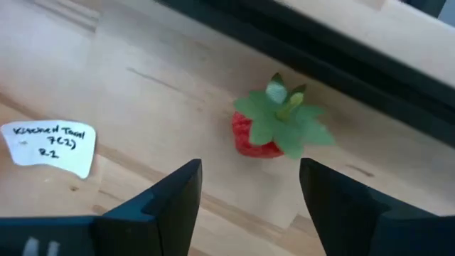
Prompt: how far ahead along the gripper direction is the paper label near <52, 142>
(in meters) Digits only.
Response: 0.034

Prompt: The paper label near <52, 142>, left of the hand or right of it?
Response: left

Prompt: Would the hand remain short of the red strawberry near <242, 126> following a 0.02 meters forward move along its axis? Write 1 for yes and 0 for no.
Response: 0

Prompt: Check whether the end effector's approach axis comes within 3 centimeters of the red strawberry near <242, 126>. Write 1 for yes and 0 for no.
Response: 1

